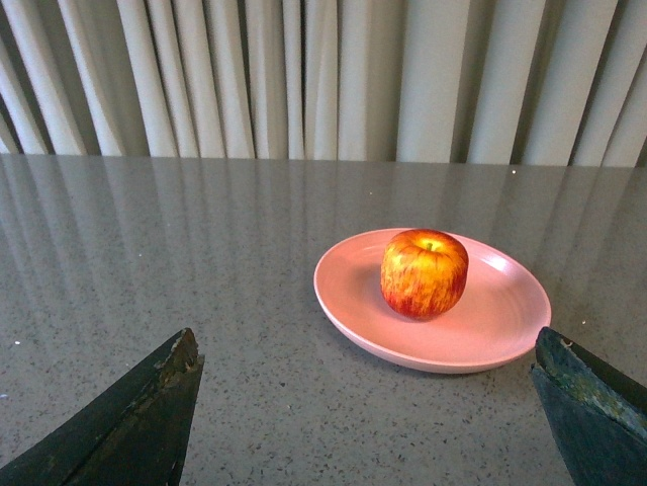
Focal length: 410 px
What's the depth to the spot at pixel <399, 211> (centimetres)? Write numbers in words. fifty-five centimetres
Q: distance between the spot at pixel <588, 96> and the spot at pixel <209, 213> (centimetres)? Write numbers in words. sixty-five centimetres
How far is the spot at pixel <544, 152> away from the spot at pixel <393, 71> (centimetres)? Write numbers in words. thirty centimetres
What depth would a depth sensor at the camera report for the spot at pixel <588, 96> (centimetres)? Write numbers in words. sixty-seven centimetres
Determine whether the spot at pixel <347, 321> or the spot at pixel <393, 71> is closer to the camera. the spot at pixel <347, 321>
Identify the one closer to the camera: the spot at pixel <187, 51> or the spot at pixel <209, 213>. the spot at pixel <209, 213>
